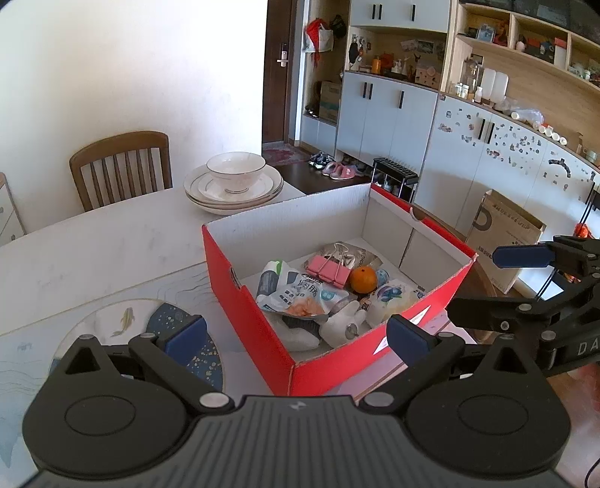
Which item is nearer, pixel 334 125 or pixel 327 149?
pixel 334 125

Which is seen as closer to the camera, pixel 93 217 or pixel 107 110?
pixel 93 217

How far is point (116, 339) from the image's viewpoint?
11.62 inches

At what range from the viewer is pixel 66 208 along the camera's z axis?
939mm

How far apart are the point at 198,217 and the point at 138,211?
0.148 meters

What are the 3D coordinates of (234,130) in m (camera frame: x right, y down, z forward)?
(-0.306, -0.575, 1.244)

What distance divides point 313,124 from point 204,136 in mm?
1943

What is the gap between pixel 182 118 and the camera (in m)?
1.066

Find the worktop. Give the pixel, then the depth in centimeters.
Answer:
[113,248], 43.1 centimeters

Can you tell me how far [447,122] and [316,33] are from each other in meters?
1.740

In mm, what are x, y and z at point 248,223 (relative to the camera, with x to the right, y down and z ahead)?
(-62, -34, 352)

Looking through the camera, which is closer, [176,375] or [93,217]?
[176,375]

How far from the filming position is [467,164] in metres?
1.551

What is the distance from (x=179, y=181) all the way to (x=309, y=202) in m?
1.051

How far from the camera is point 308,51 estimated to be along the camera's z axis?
241.3cm

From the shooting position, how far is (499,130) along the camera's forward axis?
4.161ft

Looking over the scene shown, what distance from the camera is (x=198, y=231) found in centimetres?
48.5

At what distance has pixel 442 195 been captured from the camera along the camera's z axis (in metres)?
1.808

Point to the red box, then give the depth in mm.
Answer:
[255,327], 241 mm
